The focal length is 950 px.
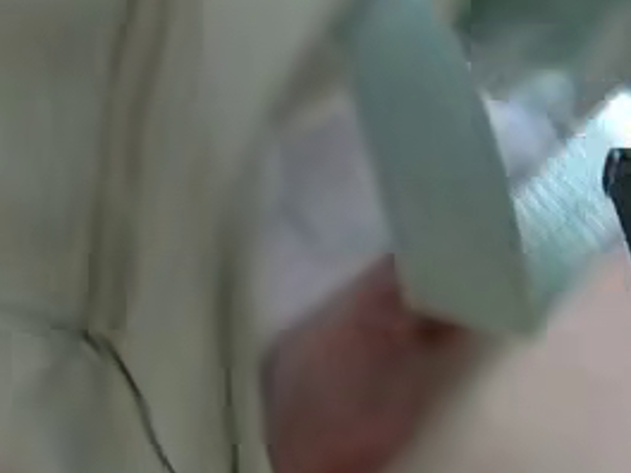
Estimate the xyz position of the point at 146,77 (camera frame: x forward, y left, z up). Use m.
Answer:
(0.145, 0.026, 0.025)

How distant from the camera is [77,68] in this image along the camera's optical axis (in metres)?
0.149

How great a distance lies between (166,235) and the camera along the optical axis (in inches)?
5.95

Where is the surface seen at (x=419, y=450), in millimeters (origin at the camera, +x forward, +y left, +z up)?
(251, -26, -54)

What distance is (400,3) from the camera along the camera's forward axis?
0.485ft

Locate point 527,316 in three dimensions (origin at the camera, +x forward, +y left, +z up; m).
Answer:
(0.176, -0.037, -0.014)

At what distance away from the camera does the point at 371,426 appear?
0.249 meters

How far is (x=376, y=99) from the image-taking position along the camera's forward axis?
0.162 m

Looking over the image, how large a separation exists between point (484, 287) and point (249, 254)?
5.0cm

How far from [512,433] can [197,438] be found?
115 millimetres

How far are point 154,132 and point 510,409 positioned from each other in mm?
151

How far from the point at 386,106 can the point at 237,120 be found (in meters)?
0.035

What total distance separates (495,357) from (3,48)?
17.3 cm

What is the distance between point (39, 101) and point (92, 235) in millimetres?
25

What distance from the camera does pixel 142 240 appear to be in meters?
0.155

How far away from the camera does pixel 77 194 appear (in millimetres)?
159

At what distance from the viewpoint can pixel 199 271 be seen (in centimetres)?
14.9

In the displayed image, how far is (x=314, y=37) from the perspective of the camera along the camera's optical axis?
5.25 inches
